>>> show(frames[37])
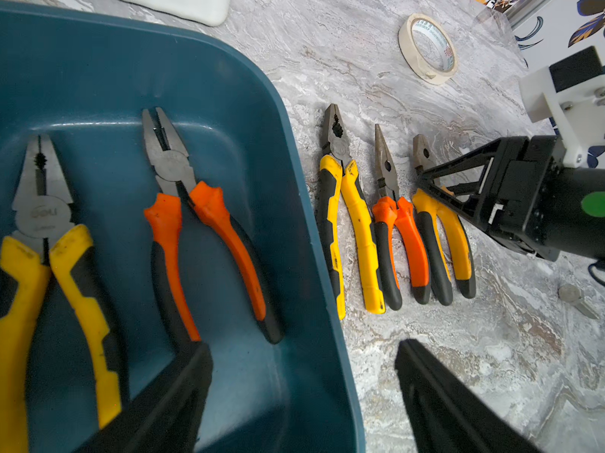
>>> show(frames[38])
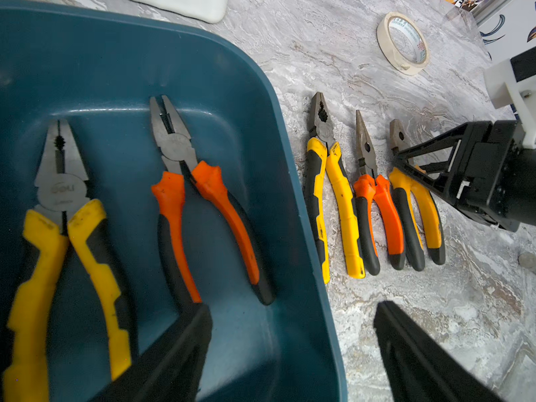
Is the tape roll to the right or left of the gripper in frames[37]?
right
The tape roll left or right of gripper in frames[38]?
right
